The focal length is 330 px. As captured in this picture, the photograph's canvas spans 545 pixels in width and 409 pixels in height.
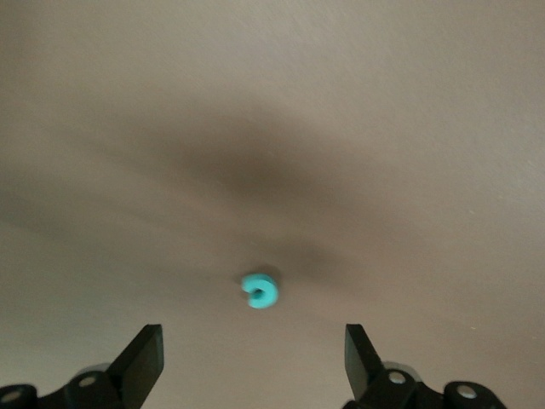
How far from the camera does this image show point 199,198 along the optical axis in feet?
0.70

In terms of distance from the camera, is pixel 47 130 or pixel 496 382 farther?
pixel 496 382

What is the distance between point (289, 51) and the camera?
7.17 inches

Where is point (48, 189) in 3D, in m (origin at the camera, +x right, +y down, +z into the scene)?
(-0.143, -0.012, 0.207)

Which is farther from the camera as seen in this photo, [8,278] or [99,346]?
[99,346]

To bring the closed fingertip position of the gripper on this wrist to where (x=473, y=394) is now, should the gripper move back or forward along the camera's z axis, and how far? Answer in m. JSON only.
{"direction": "back", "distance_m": 0.070}

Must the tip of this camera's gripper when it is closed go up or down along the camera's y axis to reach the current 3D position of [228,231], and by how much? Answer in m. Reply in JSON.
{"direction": "up", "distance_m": 0.047}

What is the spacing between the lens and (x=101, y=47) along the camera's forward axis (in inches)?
6.97

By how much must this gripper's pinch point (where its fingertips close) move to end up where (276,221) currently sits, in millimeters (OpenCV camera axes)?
(11, -54, 58)

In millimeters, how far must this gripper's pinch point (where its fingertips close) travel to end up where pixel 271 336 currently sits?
105

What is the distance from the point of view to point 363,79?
0.19m

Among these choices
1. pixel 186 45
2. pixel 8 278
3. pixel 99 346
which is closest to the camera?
pixel 186 45

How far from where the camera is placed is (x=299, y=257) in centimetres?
23.4

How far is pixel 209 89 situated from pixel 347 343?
15.1 cm

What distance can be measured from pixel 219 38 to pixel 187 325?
20.1cm

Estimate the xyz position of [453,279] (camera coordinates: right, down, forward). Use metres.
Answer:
(0.134, 0.053, 0.247)

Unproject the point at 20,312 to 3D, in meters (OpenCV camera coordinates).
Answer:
(-0.188, 0.077, 0.242)

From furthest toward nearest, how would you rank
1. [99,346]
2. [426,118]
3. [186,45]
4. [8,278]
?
[99,346] > [8,278] > [426,118] > [186,45]

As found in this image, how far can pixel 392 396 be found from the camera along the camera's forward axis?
97 mm

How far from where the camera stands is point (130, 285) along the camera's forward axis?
9.32 inches

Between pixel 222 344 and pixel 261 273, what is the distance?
0.07 metres

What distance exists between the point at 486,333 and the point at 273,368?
17.8 centimetres

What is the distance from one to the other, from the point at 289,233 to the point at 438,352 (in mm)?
171

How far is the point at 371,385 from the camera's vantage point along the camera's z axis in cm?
10.3

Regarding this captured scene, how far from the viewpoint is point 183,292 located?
241 millimetres

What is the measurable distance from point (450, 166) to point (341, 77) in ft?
0.30

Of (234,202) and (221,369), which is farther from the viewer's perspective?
(221,369)
